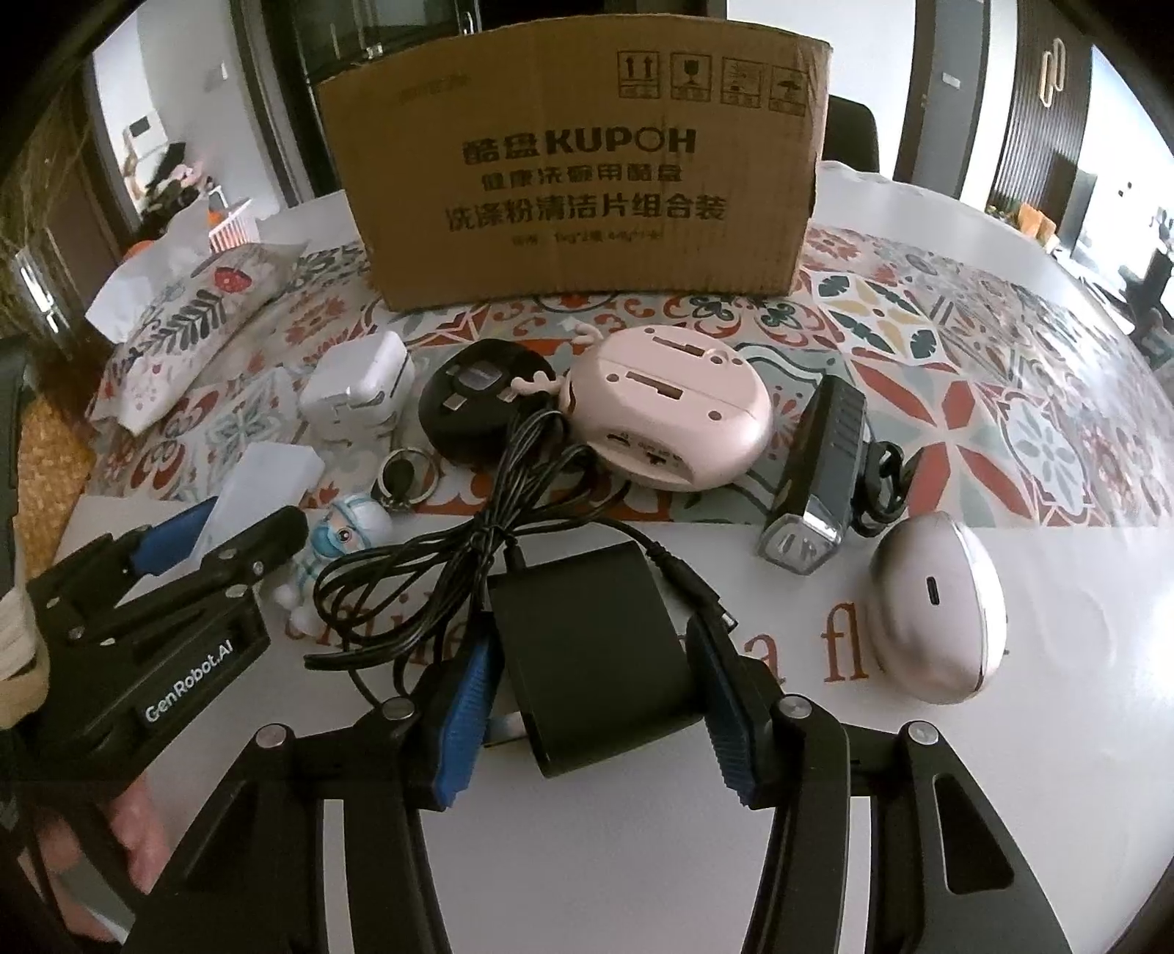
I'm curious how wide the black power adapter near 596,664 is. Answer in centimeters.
Approximately 4.1 cm.
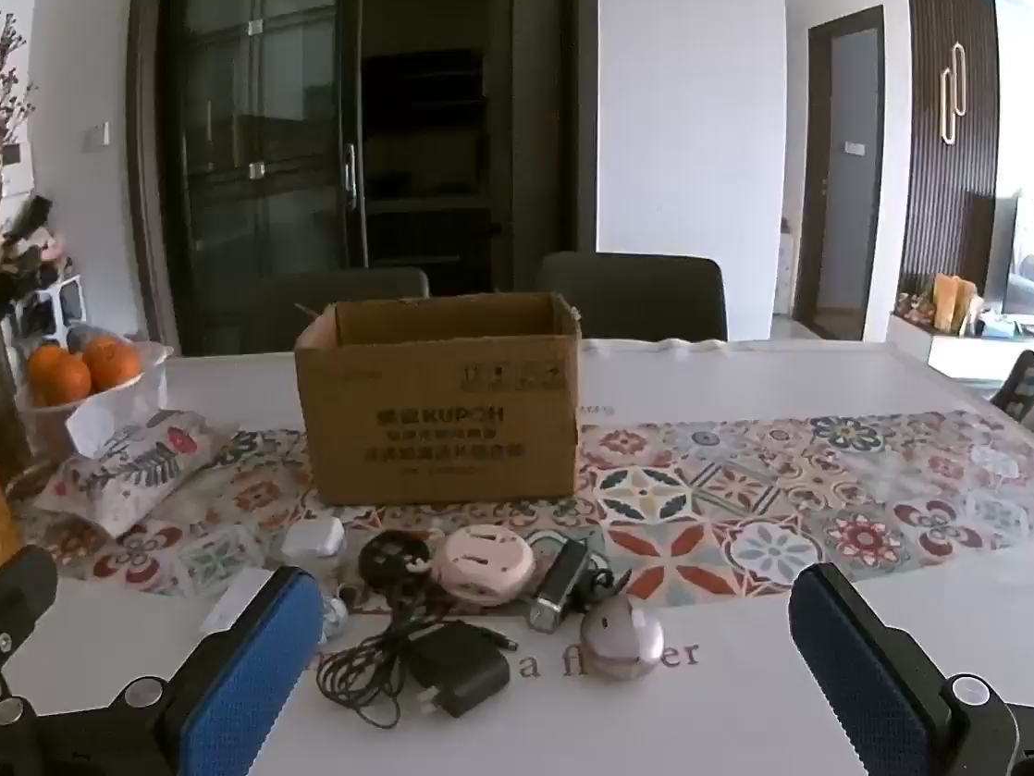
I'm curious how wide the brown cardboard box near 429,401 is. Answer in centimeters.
Approximately 22.6 cm.
